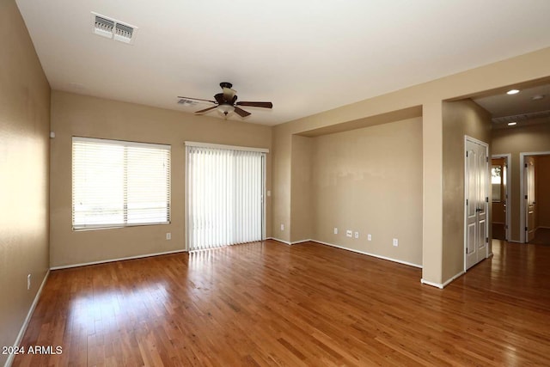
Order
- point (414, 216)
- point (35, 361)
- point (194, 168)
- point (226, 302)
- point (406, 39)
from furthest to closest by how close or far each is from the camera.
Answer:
1. point (194, 168)
2. point (414, 216)
3. point (226, 302)
4. point (406, 39)
5. point (35, 361)

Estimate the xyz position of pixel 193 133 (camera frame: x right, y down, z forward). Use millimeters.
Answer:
(-1687, -1036, 5441)

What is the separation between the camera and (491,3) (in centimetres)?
210

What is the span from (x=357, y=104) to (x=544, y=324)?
12.0 feet

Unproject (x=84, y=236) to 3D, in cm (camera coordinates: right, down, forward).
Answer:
(-319, 89, 439)

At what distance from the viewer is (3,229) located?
74.2 inches

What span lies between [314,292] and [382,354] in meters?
1.29

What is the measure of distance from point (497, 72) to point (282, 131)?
407 centimetres

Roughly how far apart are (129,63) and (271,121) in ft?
11.1

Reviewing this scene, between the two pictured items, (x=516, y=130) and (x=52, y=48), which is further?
(x=516, y=130)

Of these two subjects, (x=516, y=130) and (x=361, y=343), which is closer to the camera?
(x=361, y=343)

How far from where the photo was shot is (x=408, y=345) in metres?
2.29

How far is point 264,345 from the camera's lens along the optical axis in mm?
2305

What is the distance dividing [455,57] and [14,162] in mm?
4474

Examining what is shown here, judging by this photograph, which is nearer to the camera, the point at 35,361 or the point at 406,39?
the point at 35,361

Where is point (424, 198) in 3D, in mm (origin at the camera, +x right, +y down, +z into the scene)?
(2171, 211, 3791)

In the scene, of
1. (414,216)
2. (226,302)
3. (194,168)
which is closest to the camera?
(226,302)

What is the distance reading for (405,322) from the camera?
2666 millimetres

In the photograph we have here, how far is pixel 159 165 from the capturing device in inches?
200

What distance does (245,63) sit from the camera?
3186 millimetres

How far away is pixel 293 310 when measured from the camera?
2.92 m

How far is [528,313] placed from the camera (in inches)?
113

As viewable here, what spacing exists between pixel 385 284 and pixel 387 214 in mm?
1640
